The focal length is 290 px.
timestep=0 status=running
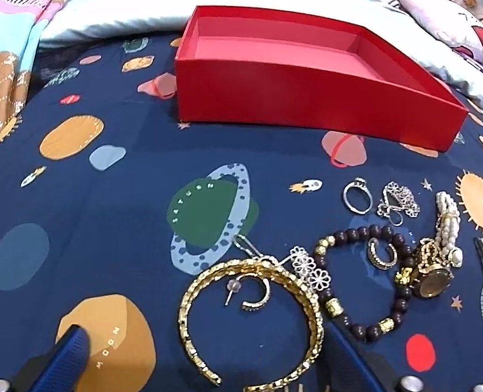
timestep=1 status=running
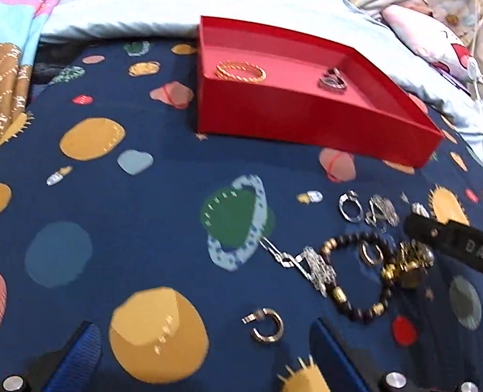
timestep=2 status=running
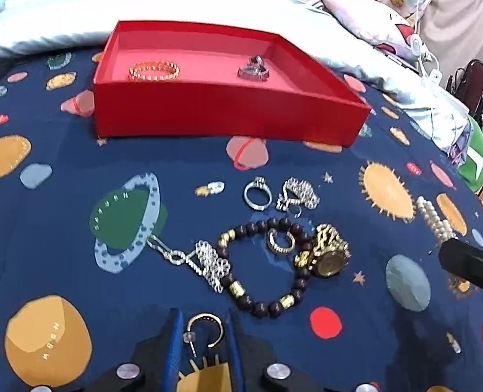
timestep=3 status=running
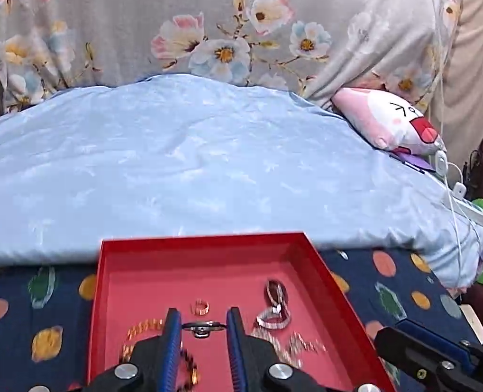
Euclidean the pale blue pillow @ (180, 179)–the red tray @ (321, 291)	273 mm.
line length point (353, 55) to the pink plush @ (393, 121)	323 mm.
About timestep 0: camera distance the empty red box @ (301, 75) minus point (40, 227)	46 mm.
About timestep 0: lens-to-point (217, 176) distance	168 mm.
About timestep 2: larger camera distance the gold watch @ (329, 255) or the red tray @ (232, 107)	The red tray.
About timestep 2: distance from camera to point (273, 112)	235 mm.
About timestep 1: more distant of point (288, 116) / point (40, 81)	Point (40, 81).
